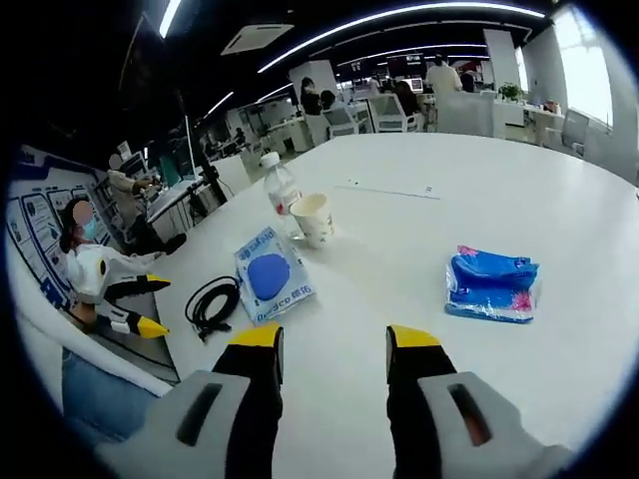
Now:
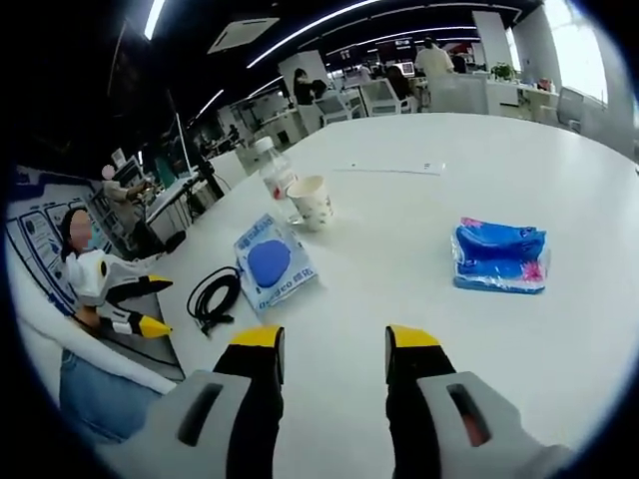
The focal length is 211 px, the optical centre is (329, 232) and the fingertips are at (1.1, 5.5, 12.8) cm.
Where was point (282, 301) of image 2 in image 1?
[279, 315]
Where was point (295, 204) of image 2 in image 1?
[297, 221]
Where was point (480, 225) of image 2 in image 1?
[476, 253]
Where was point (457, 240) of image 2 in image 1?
[452, 269]
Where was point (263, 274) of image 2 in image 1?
[262, 287]
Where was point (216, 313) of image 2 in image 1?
[213, 321]
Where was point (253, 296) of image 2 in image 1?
[251, 308]
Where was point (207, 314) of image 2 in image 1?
[204, 321]
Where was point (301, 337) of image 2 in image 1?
[297, 351]
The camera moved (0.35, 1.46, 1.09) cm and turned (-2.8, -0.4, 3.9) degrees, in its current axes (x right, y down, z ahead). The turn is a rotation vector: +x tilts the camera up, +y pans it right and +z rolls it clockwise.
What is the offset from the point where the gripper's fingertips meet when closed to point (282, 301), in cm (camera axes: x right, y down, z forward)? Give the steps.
Same point in image 1: (279, 315)
Lens distortion: small
Without the rotation = (279, 315) rotated by (2.8, 0.4, -3.9) degrees = (287, 306)
Disparity in x = 287 - 282 = 5 px, too small to triangulate
Depth ~ 28.2 cm
Right of the camera ~ -6.7 cm
Down from the camera ~ 9.7 cm
Offset = (right, down, depth) - fingertips = (-6.7, 9.7, 28.2) - (1.1, 5.5, 12.8) = (-7.8, 4.2, 15.4) cm
Between the fingers? no
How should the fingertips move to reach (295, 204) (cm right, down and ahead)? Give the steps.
Same point in image 1: (297, 221)
Lens distortion: small
Without the rotation = (297, 221) rotated by (2.8, 0.4, -3.9) degrees = (297, 213)
Disparity in y = 213 - 204 = 9 px, too small to triangulate
Depth ~ 33.9 cm
Right of the camera ~ -5.6 cm
Down from the camera ~ -4.7 cm
Offset = (right, down, depth) - fingertips = (-5.6, -4.7, 33.9) - (1.1, 5.5, 12.8) = (-6.7, -10.2, 21.1) cm
Between the fingers? no
